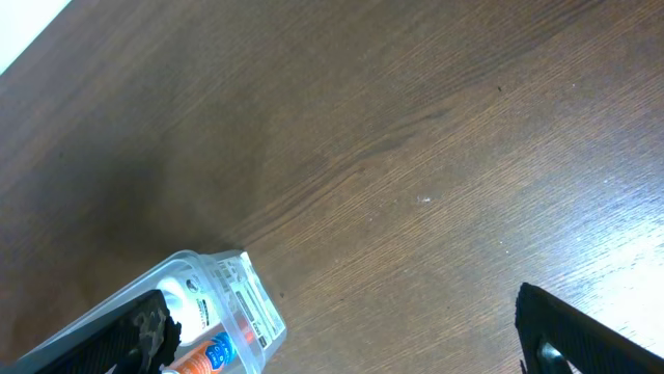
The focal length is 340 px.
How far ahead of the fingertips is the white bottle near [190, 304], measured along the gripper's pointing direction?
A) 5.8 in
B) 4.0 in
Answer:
A
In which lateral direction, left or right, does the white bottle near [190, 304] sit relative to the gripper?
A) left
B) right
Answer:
A
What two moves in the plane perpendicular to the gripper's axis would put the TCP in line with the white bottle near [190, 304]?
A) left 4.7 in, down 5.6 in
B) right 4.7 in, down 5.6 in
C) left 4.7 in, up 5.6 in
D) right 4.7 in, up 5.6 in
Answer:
A
